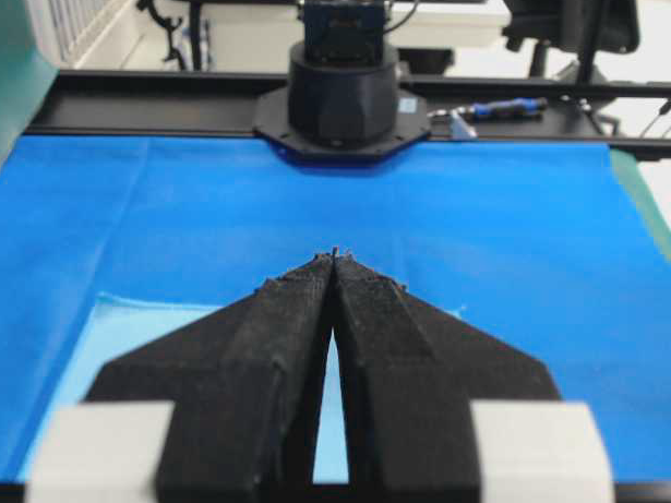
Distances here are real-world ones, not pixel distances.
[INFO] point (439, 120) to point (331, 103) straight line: 16.3 centimeters
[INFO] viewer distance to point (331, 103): 64.5 centimeters
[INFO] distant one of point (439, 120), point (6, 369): Point (439, 120)
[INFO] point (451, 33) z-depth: 116.4 centimeters
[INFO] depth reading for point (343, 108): 64.8 centimeters
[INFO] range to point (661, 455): 8.9 centimeters
